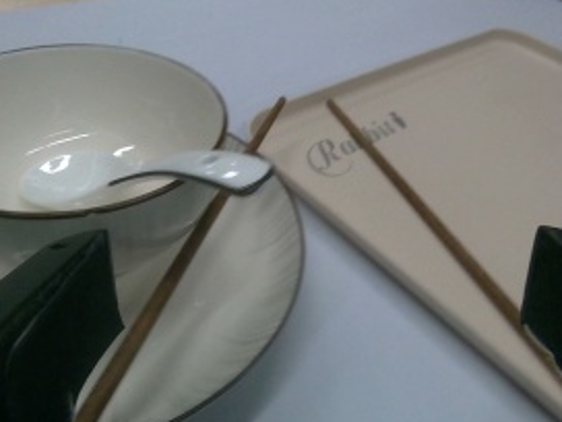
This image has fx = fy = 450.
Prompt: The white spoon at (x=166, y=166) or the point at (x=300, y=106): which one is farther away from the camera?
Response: point at (x=300, y=106)

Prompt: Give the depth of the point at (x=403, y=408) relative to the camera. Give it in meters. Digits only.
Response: 0.183

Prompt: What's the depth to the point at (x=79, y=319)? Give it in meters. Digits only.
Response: 0.075

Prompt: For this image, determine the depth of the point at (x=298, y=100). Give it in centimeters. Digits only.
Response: 31.7

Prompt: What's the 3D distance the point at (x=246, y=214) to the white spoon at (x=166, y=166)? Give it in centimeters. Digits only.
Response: 8.2

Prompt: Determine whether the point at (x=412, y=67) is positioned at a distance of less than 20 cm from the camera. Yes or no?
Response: no

